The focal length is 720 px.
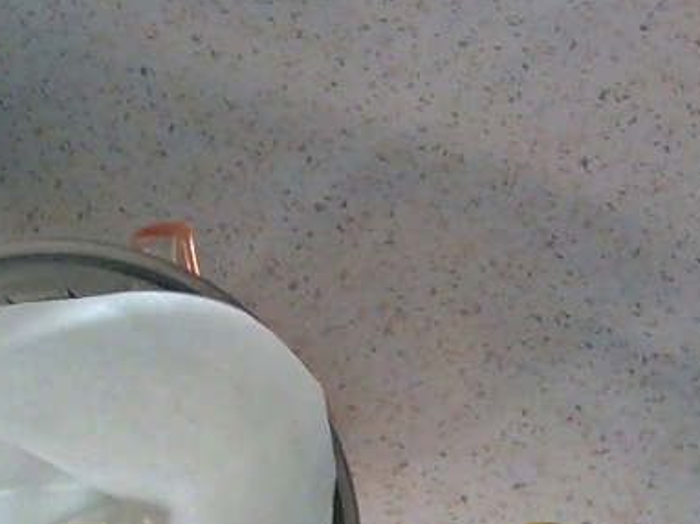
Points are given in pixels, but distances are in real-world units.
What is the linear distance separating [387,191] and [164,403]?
0.195m

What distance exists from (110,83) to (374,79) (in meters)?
0.113

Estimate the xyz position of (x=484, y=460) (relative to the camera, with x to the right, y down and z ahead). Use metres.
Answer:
(0.051, 0.076, 0.275)

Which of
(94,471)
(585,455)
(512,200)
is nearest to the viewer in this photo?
(94,471)

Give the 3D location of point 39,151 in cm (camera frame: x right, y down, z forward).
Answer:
(-13.2, -4.7, 29.8)

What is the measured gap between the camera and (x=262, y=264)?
0.950 feet

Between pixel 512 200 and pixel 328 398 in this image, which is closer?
pixel 328 398

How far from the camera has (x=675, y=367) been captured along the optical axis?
0.937 feet

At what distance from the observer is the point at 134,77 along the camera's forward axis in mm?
306

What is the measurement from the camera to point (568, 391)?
0.282m

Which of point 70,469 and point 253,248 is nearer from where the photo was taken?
point 70,469

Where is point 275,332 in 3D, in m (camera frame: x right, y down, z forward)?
(-0.030, 0.028, 0.284)

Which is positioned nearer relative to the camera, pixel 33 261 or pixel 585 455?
pixel 33 261

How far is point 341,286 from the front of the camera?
28.9cm

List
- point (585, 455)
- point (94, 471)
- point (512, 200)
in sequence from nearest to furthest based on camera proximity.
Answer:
1. point (94, 471)
2. point (585, 455)
3. point (512, 200)

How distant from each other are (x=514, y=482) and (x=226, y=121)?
186 mm

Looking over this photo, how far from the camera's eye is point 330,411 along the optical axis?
0.909ft

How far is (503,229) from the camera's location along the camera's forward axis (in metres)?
0.296

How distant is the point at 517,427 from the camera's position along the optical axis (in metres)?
0.278

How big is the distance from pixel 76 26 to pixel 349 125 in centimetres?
12.8

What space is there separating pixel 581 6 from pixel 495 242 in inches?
4.46

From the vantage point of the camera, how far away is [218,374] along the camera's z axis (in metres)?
0.117

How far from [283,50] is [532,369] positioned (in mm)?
169
